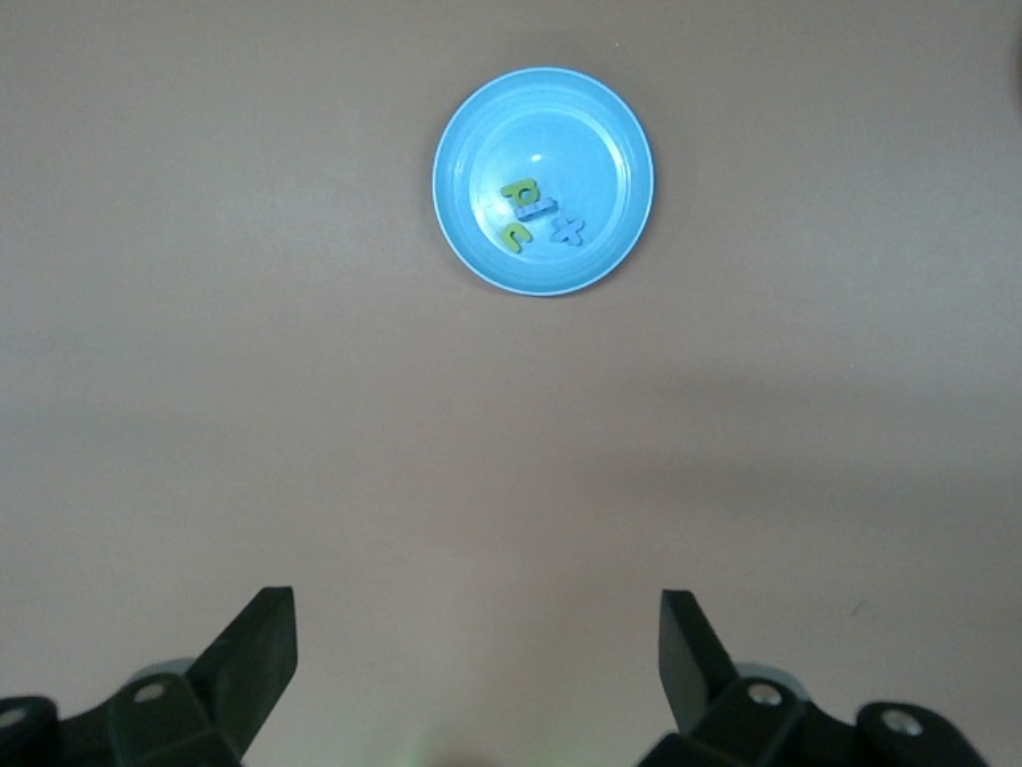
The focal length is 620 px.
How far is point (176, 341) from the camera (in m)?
0.619
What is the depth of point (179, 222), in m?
0.600
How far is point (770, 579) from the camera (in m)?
0.629
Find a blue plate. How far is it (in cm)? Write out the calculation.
Location: (545, 158)
Edges: (542, 67), (542, 294)
Size in pixels = 294 − 67 = 227 px
Real size ≈ 19.7 cm
Depth = focal length × real size / size in pixels = 620 × 19.7 / 227 = 53.8 cm
